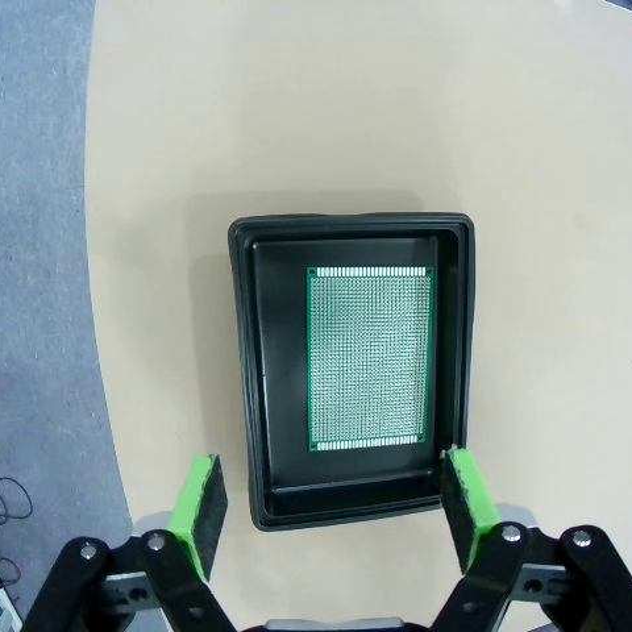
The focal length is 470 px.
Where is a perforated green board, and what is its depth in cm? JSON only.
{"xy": [369, 315], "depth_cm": 29.1}
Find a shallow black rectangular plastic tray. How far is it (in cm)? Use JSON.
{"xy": [299, 487], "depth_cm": 30.6}
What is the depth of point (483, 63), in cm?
27.4
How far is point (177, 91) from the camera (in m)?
0.248
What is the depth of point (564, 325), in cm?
32.2
